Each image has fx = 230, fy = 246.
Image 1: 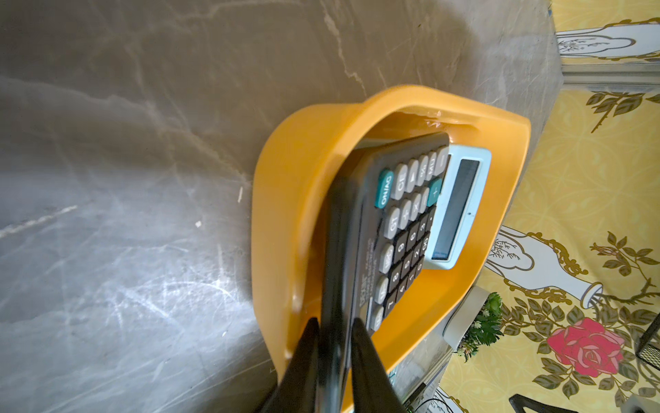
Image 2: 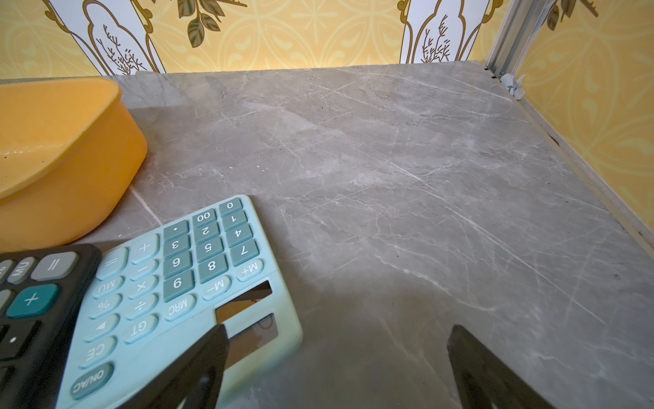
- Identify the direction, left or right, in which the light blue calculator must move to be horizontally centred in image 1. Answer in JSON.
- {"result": "left"}
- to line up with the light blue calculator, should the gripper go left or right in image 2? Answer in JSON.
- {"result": "left"}
